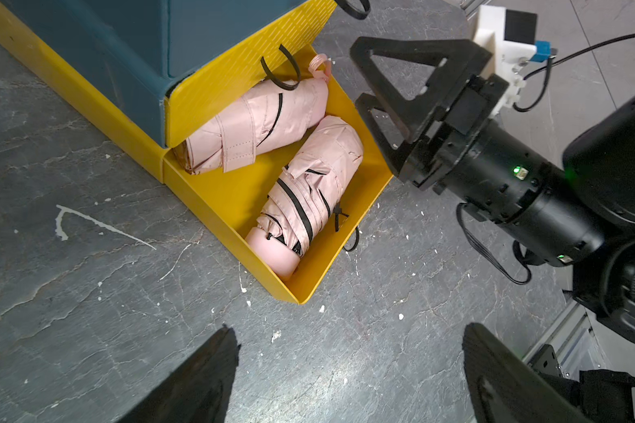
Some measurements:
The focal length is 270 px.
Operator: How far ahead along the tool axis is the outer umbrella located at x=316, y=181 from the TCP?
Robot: ~184 mm
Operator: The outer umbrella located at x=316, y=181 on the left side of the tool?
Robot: Yes
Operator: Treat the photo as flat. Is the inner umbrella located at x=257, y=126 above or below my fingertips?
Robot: Above
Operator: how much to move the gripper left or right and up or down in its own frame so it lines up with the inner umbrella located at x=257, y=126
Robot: Left 79 mm; up 28 mm
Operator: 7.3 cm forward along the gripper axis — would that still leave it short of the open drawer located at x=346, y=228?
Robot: Yes
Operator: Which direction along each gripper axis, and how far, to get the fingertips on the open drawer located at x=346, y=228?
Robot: Left 5 mm; down 66 mm; forward 164 mm
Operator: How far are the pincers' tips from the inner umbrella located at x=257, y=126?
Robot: ~187 mm
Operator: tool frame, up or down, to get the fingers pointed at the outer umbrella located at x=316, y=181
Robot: Down
